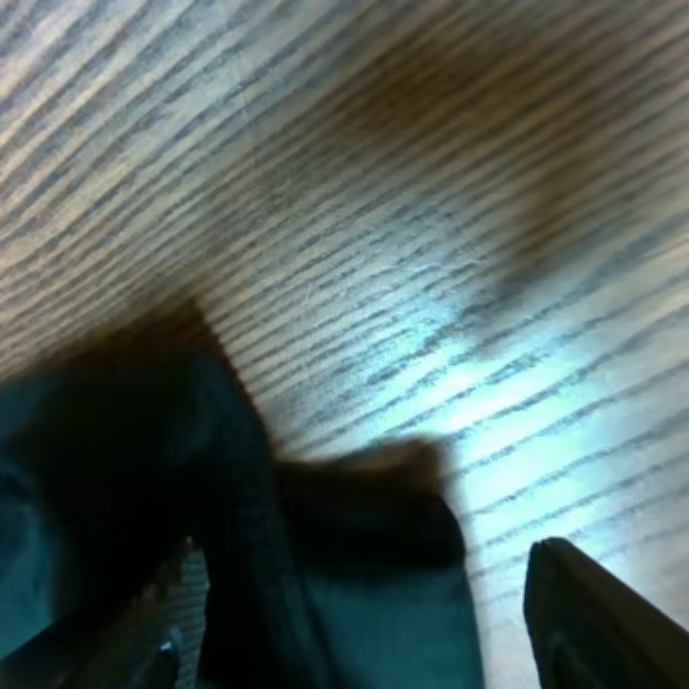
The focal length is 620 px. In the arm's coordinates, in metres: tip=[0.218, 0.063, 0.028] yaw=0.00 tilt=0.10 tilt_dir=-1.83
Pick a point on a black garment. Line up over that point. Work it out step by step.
Black garment: pixel (6, 529)
Going straight down, the gripper lands at: (369, 421)
Gap right in the image ≈ -0.070 m
Gap up in the image ≈ -0.014 m
Image right, in the arm's axes = (cos(yaw), sin(yaw)) = (cos(0.00), sin(0.00)) = (1.000, 0.000)
Image up, in the arm's axes = (-sin(yaw), cos(yaw)) = (0.000, 1.000)
Move = gap right × image right + gap up × image up = -0.070 × (1.000, 0.000) + (-0.014) × (0.000, 1.000) = (-0.070, -0.014) m
Goal = tip + move = (0.218, 0.063) + (-0.070, -0.014) = (0.148, 0.049) m
Length of the move = √((-0.070)² + (-0.014)²) = 0.071 m
Lined up before moving (within 0.02 m)? 0.071 ≥ 0.02, so no
